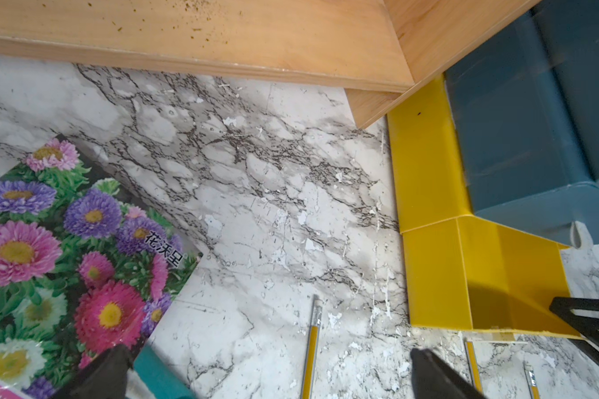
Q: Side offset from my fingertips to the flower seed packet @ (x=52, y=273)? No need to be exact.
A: left: 11 centimetres
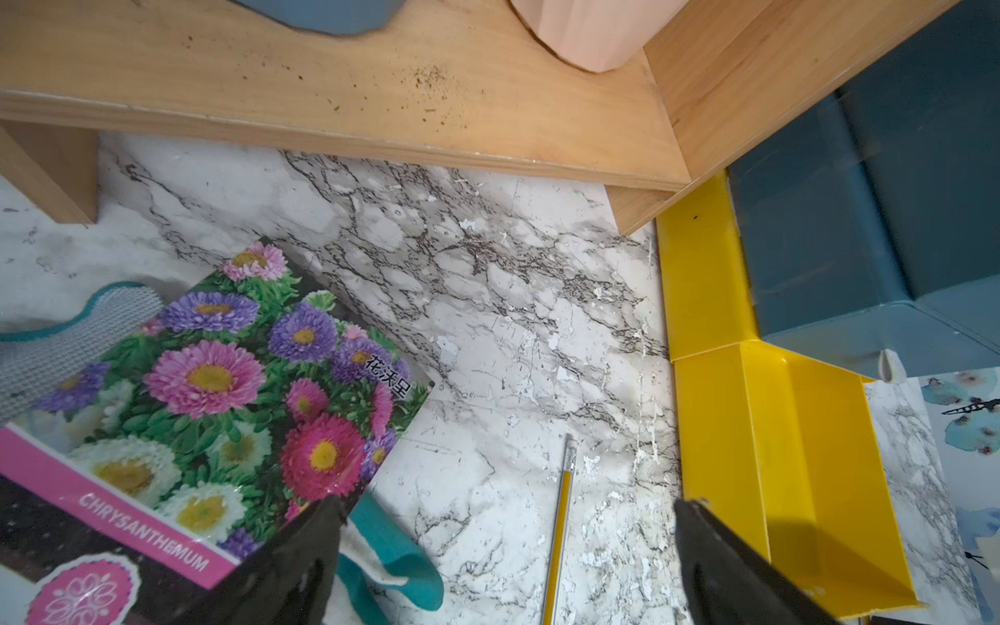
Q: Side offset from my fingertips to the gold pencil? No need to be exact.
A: right: 5 centimetres
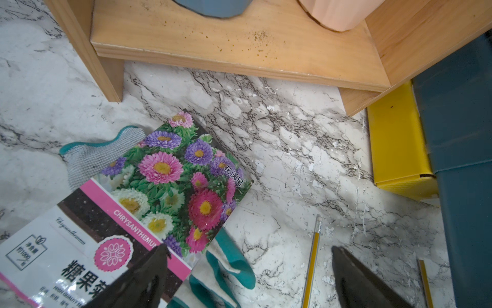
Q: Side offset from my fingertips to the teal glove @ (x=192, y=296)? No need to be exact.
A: left: 5 centimetres
